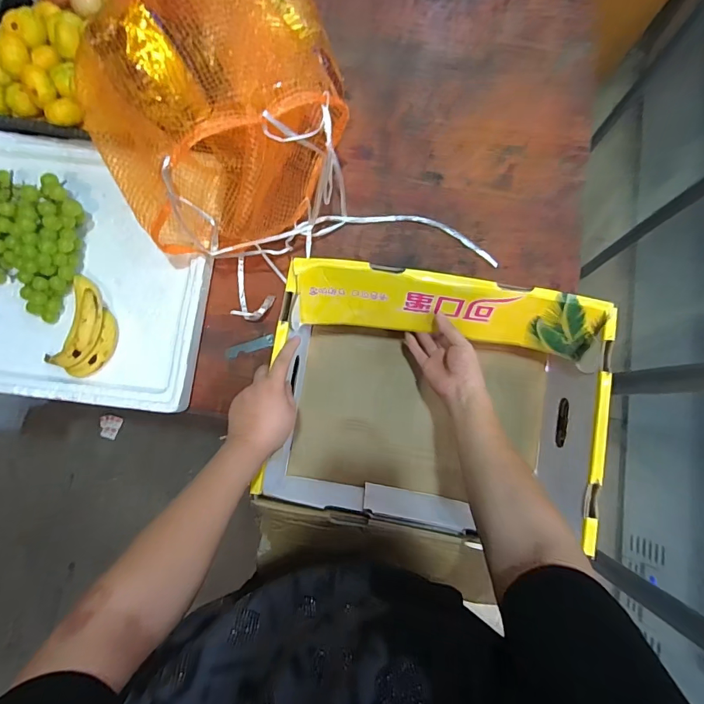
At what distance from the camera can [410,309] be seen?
1.990ft

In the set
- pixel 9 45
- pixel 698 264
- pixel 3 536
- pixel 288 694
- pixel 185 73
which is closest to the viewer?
pixel 288 694

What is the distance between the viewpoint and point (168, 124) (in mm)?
636

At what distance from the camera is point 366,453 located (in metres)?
0.697

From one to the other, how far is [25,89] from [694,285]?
4.957 ft

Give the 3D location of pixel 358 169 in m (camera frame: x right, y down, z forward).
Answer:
(0.011, -0.337, 0.775)

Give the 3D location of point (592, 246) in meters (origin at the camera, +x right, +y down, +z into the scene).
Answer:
(0.715, -0.315, 1.246)

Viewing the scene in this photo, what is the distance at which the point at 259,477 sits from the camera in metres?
0.554

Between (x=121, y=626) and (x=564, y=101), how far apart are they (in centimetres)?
96.8

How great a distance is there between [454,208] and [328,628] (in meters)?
0.675

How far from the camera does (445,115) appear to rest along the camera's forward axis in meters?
0.779

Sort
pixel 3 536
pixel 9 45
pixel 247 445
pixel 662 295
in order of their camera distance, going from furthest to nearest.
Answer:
1. pixel 3 536
2. pixel 662 295
3. pixel 9 45
4. pixel 247 445

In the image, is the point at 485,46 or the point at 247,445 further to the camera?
the point at 485,46

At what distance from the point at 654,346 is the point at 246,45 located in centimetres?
127.4

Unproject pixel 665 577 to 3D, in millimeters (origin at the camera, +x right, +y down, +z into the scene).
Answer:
(838, 604, 1122)

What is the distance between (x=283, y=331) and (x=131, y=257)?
36.8cm

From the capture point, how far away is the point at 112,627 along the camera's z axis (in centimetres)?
31.6

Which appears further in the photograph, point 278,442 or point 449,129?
point 449,129

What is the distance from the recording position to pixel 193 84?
61.8 centimetres

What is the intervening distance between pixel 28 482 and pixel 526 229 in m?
1.991

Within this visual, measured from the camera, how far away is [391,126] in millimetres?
789

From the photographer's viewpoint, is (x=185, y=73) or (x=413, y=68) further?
(x=413, y=68)

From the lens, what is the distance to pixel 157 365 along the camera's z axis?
70.1cm
